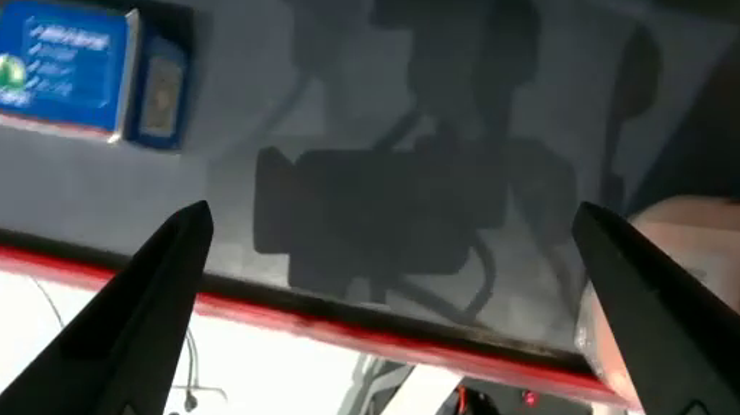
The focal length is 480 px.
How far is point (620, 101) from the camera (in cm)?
17.9
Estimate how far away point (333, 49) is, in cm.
17.5
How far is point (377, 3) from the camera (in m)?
0.174
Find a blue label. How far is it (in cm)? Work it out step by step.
Position in the image: (48, 75)
Edge pixels: (40, 117), (57, 6)
Apparent span = sqrt((57 - 40)^2 + (117 - 6)^2) = 112 px
True span: about 3.1 cm
Distance from the camera = focal length * true span / apparent span = 480 * 3.1 / 112 = 13.3 cm
